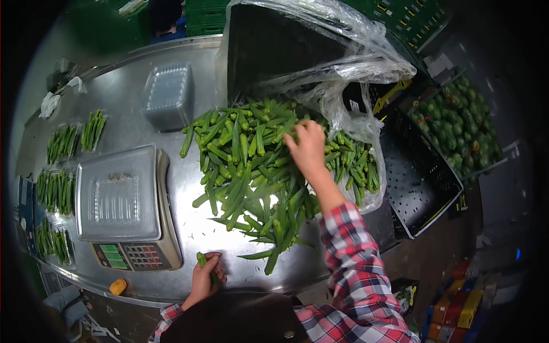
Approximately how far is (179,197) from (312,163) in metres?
0.37

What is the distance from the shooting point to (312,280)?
1.515 feet

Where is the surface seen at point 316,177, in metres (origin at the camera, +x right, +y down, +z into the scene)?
(0.078, 0.010, 0.357)

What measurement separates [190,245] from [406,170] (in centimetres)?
108.6

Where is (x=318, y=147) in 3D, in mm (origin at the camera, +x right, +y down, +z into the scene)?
(88, -53, 372)

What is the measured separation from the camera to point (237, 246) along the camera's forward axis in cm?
44.9

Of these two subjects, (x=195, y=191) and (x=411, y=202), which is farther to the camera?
(x=411, y=202)

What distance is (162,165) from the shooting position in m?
0.40

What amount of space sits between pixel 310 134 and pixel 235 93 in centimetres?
28.6

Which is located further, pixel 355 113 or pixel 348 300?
pixel 355 113

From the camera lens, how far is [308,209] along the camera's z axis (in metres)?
0.47

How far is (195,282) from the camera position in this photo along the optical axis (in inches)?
11.55

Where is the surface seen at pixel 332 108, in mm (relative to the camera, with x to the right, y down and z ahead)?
(153, -180, 459)

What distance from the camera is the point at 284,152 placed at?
0.49 meters

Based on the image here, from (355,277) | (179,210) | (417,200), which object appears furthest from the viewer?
(417,200)

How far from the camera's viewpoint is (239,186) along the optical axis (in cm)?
43.6

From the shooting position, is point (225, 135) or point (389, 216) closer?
point (225, 135)

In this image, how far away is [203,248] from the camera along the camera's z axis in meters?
0.42

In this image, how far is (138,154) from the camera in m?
0.35

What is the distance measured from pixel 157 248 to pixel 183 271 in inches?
4.37

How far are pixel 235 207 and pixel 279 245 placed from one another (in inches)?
6.01

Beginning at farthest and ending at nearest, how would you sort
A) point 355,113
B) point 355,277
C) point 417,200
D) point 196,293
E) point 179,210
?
point 417,200 > point 355,113 > point 179,210 > point 196,293 > point 355,277

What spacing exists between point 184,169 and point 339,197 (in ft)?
1.42
